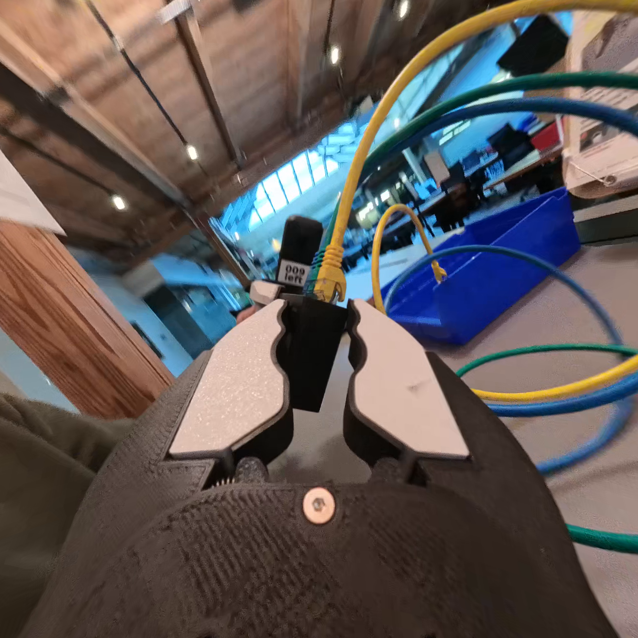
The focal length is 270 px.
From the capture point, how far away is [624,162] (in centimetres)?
30.5

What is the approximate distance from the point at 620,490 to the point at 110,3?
11.989 feet

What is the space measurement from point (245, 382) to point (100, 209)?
5251 mm

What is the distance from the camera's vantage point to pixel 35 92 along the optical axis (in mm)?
2164

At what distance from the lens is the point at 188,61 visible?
112.82 inches

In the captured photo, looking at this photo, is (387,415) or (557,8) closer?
(387,415)

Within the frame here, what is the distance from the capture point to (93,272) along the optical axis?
4352 millimetres

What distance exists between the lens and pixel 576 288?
0.324 m

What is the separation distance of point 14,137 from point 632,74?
404.9 centimetres

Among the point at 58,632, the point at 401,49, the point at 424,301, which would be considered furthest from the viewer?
the point at 401,49

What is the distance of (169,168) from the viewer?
4178mm

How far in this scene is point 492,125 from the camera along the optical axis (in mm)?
4736

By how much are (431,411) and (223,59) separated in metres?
4.458

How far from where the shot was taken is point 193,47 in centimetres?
257.6

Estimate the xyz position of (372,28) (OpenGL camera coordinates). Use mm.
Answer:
(747, 4067, -3747)

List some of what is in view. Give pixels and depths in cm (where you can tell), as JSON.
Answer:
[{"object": "blue bin", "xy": [500, 276], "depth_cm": 39.4}, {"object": "loose yellow plug", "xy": [438, 272], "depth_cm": 38.0}, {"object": "document stand", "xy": [595, 161], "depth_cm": 33.2}, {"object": "yellow cord", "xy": [329, 276]}, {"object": "green cord", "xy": [449, 103]}]

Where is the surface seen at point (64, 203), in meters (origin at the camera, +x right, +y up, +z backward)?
(-3.274, 1.493, -3.450)

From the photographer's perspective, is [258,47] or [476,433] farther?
[258,47]
